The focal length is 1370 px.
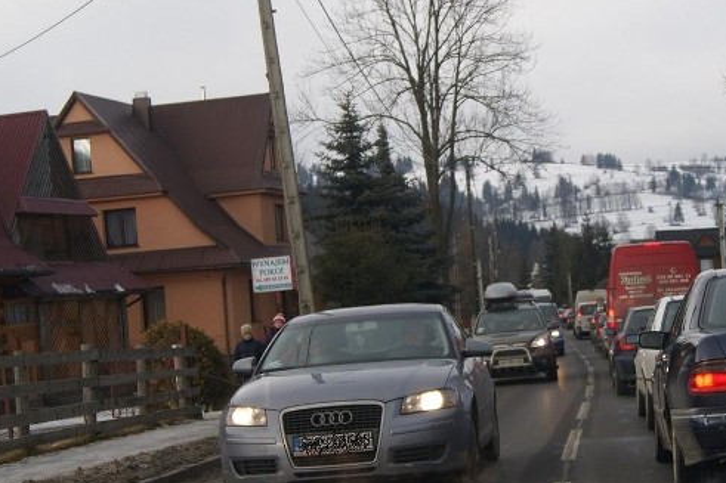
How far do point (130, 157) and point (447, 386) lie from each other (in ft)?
134

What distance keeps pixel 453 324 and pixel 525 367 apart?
16128mm

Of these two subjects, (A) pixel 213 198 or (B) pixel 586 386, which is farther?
(A) pixel 213 198

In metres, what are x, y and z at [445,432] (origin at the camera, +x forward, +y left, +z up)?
(10.33, -0.63, -1.45)

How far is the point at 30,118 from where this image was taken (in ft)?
139

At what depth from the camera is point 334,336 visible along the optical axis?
12.1m

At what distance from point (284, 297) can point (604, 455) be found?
142ft

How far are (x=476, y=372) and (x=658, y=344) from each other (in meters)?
2.05

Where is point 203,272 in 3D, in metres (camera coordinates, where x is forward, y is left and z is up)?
(49.75, 5.76, -1.13)

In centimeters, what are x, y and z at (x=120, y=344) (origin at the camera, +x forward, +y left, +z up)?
(4296, 754, -323)

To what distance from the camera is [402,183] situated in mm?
53648

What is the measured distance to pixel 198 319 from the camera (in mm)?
49715

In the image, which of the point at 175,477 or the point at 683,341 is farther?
the point at 175,477

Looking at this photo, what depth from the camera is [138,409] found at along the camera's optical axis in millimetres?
20627

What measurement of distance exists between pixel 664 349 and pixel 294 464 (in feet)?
10.4

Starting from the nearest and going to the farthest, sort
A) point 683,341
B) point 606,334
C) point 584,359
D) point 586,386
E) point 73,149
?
point 683,341
point 586,386
point 606,334
point 584,359
point 73,149

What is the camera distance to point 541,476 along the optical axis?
1173 cm

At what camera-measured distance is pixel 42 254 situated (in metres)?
40.9

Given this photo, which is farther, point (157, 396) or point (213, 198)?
point (213, 198)

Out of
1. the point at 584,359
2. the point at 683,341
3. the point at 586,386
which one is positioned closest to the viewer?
the point at 683,341

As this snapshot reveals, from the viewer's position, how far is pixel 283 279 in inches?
822

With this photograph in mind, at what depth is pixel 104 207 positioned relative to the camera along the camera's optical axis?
5096cm

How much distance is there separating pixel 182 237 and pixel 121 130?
4813 mm
